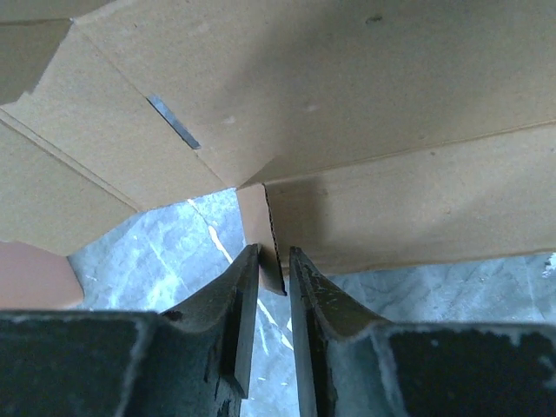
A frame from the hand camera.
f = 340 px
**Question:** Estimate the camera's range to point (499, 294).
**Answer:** 0.134 m

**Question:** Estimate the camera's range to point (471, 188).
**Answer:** 0.132 m

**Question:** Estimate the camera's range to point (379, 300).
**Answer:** 0.149 m

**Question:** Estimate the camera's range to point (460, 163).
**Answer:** 0.132 m

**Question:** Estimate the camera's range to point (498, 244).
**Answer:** 0.132 m

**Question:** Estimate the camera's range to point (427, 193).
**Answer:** 0.138 m

